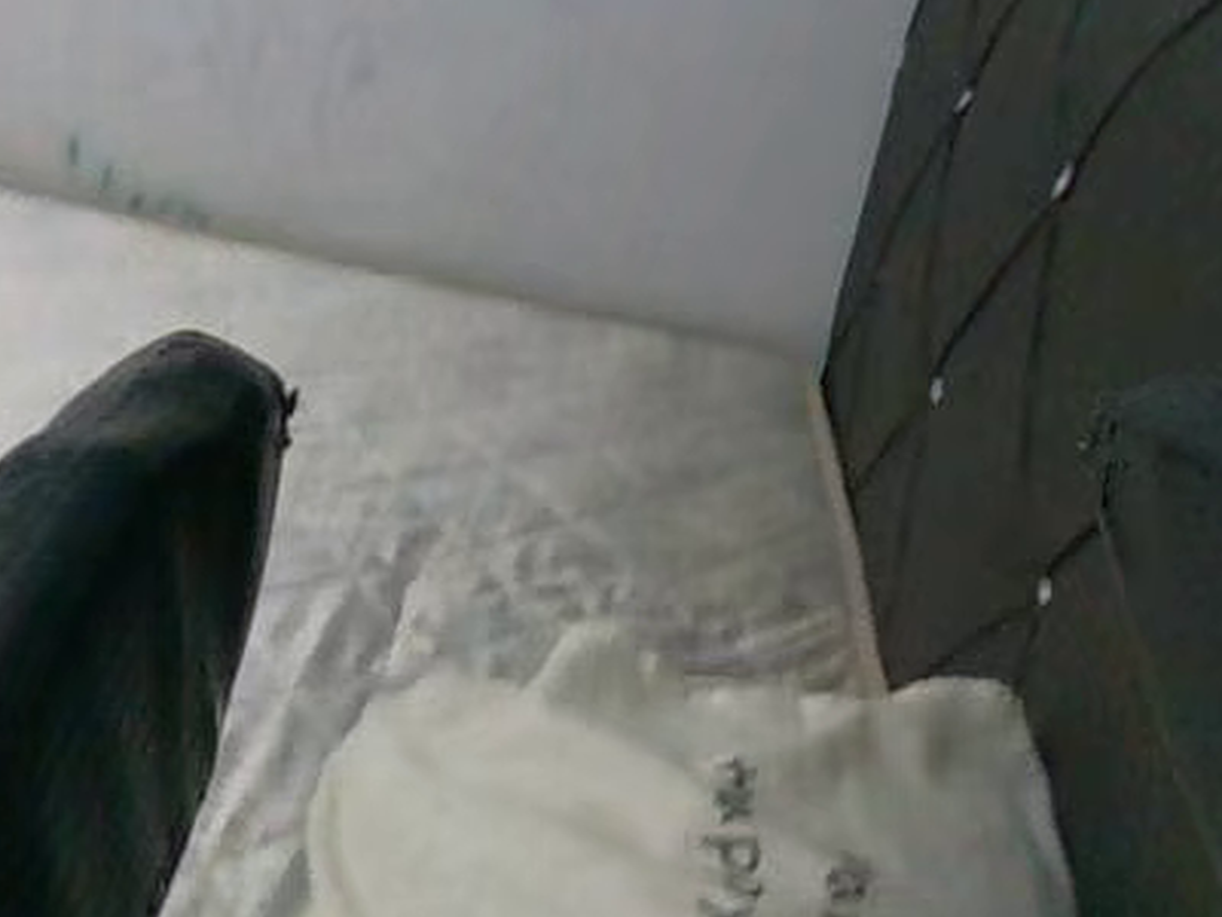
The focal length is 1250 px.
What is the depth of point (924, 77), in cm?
105.5
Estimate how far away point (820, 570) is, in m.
0.927
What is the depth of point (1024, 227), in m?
0.729
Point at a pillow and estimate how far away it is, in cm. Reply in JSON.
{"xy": [676, 909], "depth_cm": 41.1}
